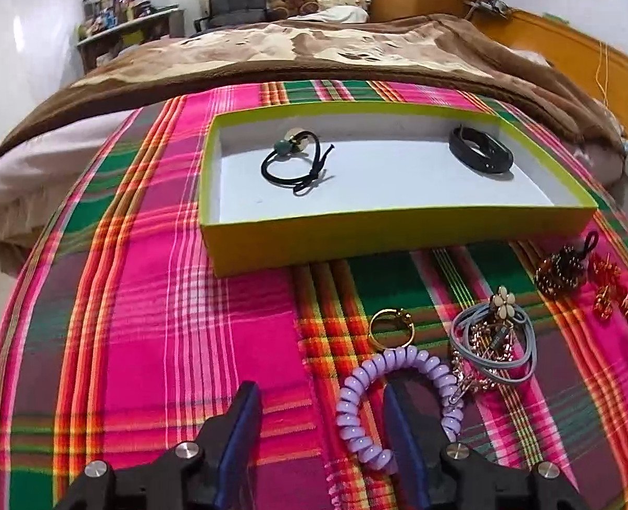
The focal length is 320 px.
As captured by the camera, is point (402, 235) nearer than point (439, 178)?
Yes

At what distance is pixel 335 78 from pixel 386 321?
1.669 ft

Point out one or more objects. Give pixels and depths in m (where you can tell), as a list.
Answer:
- black cord tie (297, 167)
- lilac spiral coil band (378, 391)
- thin gold ring (391, 326)
- black band (479, 157)
- shallow yellow-green box (378, 245): 0.166 m

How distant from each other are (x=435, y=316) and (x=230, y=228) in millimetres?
105

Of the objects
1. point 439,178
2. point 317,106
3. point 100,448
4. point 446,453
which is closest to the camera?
point 446,453

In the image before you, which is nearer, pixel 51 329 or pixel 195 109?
pixel 51 329

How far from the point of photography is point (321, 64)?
515 millimetres

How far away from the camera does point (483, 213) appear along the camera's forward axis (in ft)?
0.518

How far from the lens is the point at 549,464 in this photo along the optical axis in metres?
0.055

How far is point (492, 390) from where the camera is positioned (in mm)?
119

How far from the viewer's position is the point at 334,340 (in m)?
0.138

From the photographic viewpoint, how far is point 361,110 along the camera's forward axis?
0.260 metres

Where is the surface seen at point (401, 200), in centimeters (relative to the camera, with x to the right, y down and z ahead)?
(5.8, -3.8, 20.6)

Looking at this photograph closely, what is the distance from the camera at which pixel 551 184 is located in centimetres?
22.8

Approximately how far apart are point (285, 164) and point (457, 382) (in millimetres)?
187

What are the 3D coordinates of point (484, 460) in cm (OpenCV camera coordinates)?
(4.5, 5.2, 6.2)

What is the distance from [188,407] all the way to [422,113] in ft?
0.964

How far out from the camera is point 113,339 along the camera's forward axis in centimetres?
13.4
